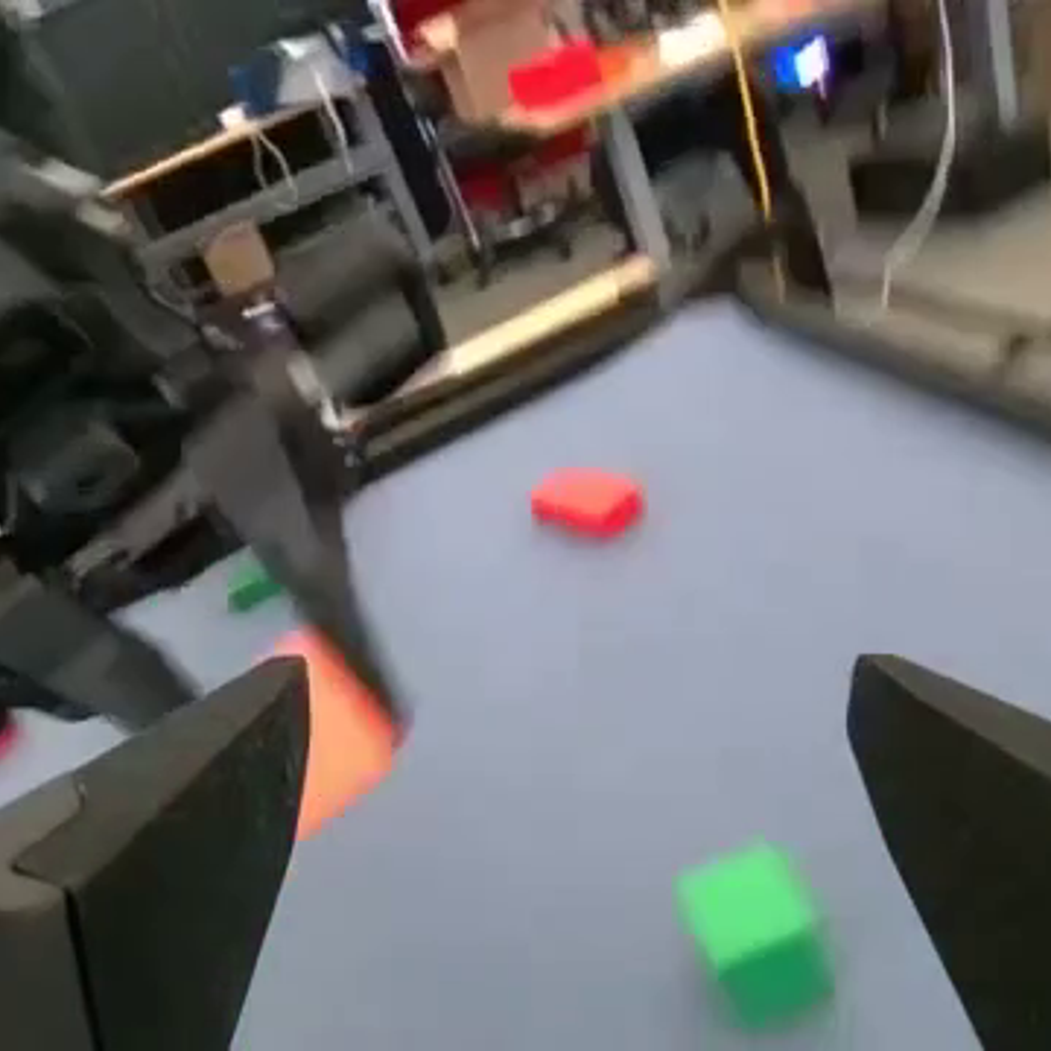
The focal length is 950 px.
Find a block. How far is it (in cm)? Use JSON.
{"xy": [748, 903], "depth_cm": 25.3}
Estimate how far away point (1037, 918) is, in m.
0.075
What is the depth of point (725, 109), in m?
2.763
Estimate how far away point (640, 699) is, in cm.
37.6
